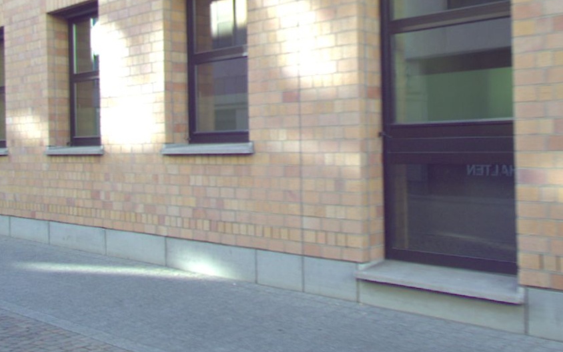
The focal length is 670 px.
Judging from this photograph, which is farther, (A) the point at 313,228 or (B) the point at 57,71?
(B) the point at 57,71

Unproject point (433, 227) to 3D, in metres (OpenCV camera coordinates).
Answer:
(1.47, 0.48, 6.45)

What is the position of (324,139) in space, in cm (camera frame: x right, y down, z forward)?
(42, -34, 640)

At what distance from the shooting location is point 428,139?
19.7 feet

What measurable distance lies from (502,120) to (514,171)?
0.54 m

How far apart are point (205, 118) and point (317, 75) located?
2558 mm

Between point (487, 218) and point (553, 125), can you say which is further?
point (487, 218)

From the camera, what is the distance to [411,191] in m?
6.48

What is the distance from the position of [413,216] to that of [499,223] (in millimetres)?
879

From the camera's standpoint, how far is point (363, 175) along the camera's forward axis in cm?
615

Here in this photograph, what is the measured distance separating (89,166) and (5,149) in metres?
2.54

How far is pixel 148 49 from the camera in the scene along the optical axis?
8251mm

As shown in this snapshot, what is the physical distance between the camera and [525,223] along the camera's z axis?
528cm

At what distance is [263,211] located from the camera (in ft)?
22.9

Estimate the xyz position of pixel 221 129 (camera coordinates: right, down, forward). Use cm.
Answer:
(-71, -54, 798)

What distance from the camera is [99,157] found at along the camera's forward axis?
9.16 m

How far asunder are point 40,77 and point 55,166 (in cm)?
140

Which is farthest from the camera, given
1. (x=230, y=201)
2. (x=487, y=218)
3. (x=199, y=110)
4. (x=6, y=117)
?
(x=6, y=117)

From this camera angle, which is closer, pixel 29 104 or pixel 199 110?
pixel 199 110

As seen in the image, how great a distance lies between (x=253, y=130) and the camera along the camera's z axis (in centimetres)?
705

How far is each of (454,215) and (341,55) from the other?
1795 mm

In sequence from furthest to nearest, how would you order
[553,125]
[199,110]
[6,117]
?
[6,117] > [199,110] > [553,125]

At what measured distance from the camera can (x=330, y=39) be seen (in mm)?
6227
